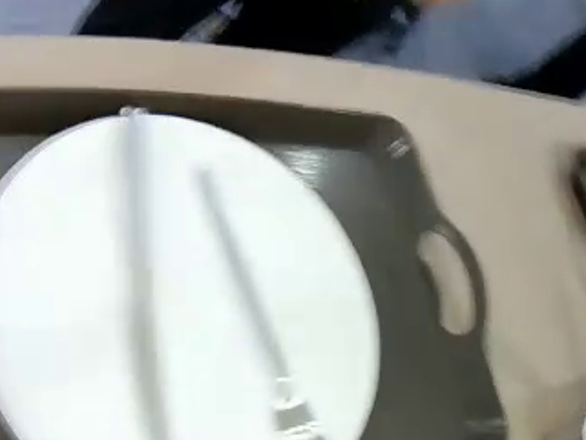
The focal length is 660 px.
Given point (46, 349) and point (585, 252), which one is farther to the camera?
point (585, 252)

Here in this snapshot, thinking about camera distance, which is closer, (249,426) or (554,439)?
(249,426)

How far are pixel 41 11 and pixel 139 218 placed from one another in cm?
125.8

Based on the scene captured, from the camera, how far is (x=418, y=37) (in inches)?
83.45

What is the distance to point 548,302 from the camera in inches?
23.33

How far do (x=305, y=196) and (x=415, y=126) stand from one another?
17.8 cm

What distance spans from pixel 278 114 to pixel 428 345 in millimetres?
208

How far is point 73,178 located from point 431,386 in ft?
0.962

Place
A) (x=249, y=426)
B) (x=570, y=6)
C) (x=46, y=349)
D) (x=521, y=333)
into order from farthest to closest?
1. (x=570, y=6)
2. (x=521, y=333)
3. (x=249, y=426)
4. (x=46, y=349)

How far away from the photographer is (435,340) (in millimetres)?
497

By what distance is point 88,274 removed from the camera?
0.382 metres

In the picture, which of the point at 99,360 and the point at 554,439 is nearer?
the point at 99,360

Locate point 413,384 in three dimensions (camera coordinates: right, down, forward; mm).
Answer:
(87, 119, 467)

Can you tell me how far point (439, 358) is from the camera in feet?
1.607

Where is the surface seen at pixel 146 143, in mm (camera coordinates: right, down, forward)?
(-95, -51, 425)

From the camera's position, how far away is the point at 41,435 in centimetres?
31.1

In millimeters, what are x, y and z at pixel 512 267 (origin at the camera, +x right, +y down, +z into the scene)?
(200, 41, 583)

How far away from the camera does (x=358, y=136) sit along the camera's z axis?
0.535m

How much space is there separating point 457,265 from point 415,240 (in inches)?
1.95

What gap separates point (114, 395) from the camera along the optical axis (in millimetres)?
352

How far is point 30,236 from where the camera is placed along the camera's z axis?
364mm

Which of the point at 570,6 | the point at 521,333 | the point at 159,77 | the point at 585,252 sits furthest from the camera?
the point at 570,6

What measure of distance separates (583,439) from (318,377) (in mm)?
227
